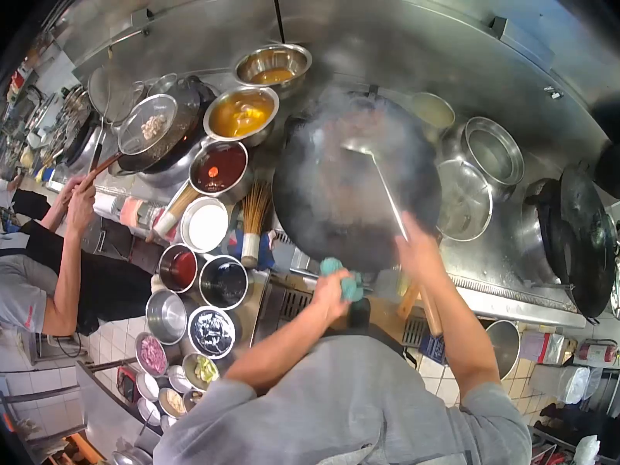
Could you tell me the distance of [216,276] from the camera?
704mm

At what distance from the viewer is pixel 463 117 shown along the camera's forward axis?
757mm

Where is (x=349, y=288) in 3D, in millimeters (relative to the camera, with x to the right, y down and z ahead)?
(82, 116, 480)

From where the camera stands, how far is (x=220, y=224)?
0.688m

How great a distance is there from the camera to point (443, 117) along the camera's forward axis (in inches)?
30.46

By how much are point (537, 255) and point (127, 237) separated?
2304 millimetres

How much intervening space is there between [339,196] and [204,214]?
0.422 m

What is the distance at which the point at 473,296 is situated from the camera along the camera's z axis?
2.239 ft

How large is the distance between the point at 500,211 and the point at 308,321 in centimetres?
90.2

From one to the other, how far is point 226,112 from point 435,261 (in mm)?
823

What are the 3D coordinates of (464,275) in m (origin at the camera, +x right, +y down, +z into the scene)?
(0.558, 0.149, 0.721)

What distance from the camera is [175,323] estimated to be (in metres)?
0.679

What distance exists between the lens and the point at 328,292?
1.552 feet

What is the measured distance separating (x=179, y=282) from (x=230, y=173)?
0.405 m

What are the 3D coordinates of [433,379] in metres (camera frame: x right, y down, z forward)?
(0.827, 0.993, 1.223)

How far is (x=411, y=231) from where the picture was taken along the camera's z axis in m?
0.440

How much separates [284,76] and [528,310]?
150.5cm

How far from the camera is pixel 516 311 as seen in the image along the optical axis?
629mm
